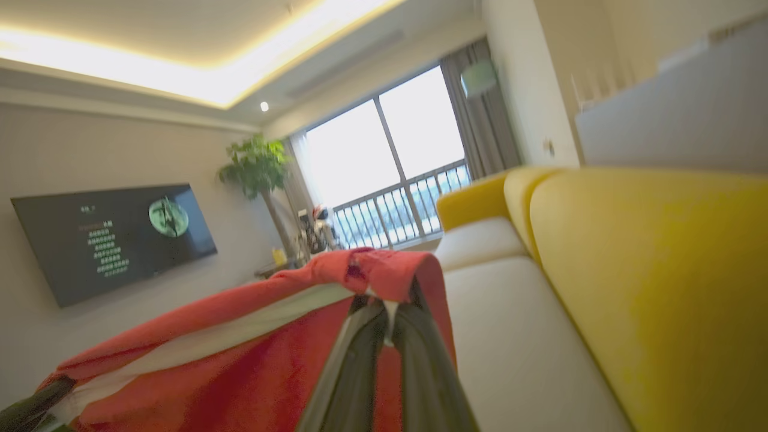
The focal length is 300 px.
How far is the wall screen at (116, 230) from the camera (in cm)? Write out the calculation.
True size ≈ 65.3 cm
Edges: (102, 191), (134, 282)
Size in pixels = √((134 − 102)² + (282 − 191)²) = 96 px
Distance = focal length × true size / size in pixels = 300 × 65.3 / 96 = 204.1 cm
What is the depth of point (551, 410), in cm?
53.1
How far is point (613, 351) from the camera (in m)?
0.519
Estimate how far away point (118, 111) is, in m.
2.221
